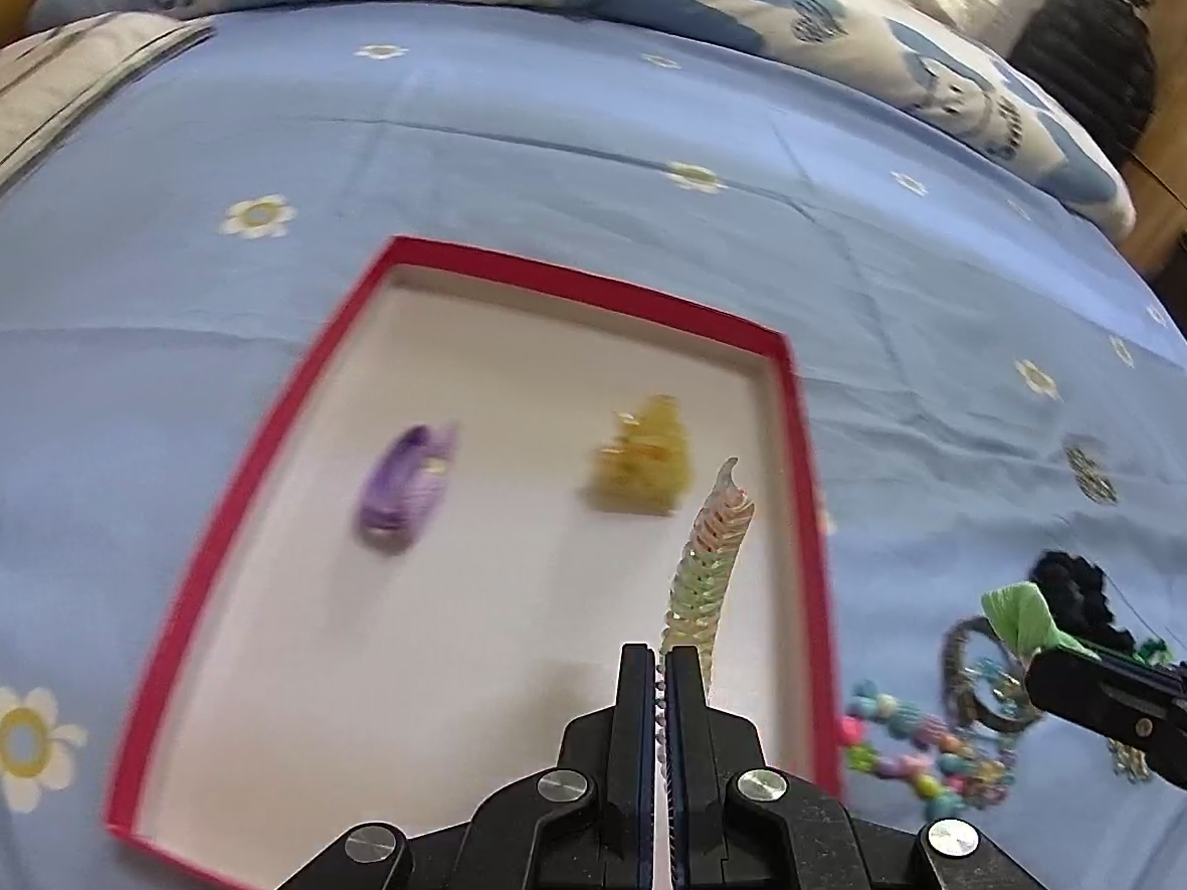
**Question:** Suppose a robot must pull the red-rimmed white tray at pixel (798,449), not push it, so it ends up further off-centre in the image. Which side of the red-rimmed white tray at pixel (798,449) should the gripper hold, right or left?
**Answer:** right

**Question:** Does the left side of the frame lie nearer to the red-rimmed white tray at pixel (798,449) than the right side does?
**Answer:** no

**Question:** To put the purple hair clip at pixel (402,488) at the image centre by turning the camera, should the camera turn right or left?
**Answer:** left

